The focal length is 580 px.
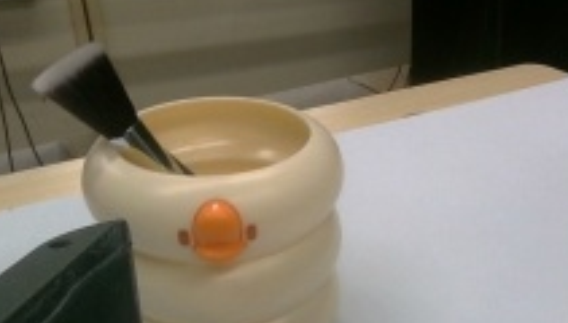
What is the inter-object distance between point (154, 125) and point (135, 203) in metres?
0.067

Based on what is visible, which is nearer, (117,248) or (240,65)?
(117,248)

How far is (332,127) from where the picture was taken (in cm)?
53.8

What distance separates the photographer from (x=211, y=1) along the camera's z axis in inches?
62.24

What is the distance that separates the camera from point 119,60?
1514mm

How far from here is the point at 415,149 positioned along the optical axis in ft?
1.472

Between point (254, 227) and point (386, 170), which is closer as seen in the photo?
point (254, 227)

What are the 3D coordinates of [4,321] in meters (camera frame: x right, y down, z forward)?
(-0.030, 0.017, 0.065)

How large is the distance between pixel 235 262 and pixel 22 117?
135.2 centimetres

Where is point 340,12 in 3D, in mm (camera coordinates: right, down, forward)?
(178, -455, 1807)

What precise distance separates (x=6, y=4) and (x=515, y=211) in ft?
4.146

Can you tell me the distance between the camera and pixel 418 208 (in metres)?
0.369

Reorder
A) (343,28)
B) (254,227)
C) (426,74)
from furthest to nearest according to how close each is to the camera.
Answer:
1. (343,28)
2. (426,74)
3. (254,227)

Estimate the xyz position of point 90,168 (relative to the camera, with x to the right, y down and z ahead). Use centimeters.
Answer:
(-7.1, 0.3, 22.7)

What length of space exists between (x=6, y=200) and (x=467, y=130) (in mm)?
355

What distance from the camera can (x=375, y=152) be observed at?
0.443m

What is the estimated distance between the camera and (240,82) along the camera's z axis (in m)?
1.716

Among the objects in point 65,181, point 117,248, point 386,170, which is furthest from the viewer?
point 65,181

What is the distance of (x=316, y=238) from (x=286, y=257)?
0.017m

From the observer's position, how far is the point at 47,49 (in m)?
1.404

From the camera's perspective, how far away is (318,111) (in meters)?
0.577

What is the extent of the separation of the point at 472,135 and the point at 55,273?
17.13 inches
